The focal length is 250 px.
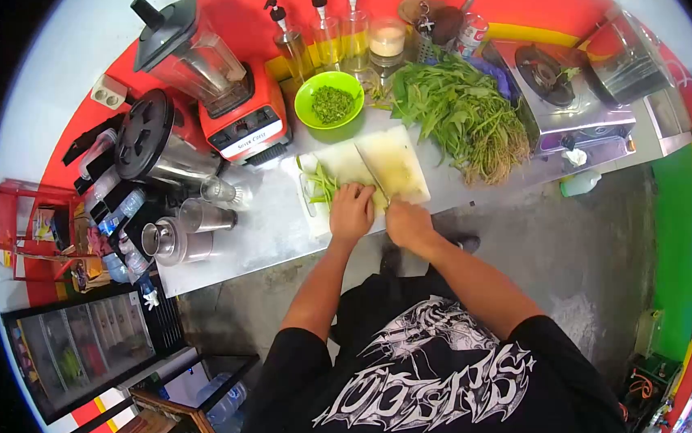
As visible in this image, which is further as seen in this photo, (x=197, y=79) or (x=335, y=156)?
(x=335, y=156)

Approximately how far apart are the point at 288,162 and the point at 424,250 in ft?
1.356

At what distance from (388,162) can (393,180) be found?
0.047 metres

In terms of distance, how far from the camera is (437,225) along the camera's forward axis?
137.0cm

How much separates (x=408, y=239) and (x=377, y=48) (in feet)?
1.604

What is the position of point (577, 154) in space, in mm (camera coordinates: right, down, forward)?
(735, -218, 523)

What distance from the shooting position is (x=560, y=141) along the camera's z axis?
0.476 metres

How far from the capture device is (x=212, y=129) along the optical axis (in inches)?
19.10

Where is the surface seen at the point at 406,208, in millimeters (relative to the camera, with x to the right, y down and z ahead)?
(119, -16, 486)

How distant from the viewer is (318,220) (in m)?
0.617

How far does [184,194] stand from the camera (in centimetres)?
56.9

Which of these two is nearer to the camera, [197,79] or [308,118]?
[197,79]

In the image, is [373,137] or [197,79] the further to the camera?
[373,137]

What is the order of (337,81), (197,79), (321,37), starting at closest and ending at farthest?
1. (197,79)
2. (321,37)
3. (337,81)

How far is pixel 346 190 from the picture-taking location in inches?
22.00

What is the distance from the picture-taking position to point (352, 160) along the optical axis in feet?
1.983

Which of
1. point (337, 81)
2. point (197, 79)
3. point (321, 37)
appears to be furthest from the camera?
point (337, 81)

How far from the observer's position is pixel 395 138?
59.5 centimetres

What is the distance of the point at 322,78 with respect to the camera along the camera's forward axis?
543 millimetres

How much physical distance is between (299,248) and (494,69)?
0.718m

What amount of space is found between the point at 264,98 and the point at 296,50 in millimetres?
142

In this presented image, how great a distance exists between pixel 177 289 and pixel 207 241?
0.251m

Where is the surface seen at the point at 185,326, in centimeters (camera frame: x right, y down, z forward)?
(-118.5, 76.5, 140.3)
